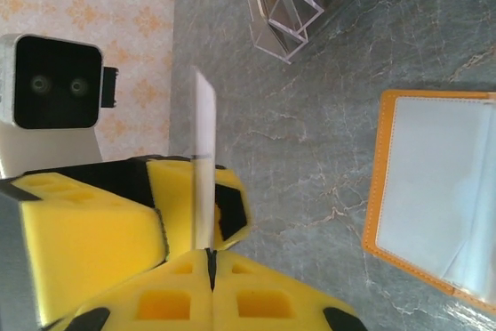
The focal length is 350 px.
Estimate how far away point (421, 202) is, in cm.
19.0
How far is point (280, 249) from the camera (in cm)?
32.8
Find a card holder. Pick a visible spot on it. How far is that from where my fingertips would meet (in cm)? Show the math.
Where the fingertips would meet: pixel (216, 268), depth ≈ 9.3 cm
Card holder: pixel (431, 206), depth ≈ 18.4 cm
Ahead = object depth - fingertip depth = 18.4 - 9.3 = 9.1 cm
Right of the fingertips ≈ 11.5 cm
Down from the fingertips ≈ 0.2 cm
Distance = sqrt(ahead^2 + right^2 + down^2) = sqrt(9.1^2 + 11.5^2 + 0.2^2) = 14.7 cm
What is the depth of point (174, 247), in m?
0.157
